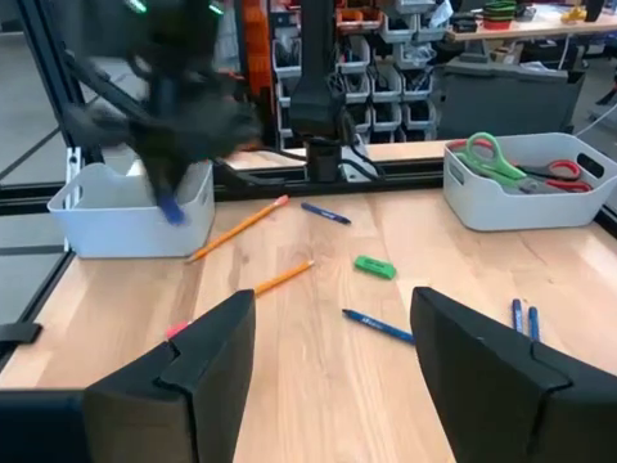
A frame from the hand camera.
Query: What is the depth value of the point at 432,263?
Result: 20.5 inches.
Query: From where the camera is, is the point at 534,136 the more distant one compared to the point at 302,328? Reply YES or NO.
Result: YES.
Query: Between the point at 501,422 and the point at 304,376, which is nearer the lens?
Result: The point at 501,422.
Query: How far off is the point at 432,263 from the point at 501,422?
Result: 18.5 inches.
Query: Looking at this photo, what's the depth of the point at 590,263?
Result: 20.2 inches.
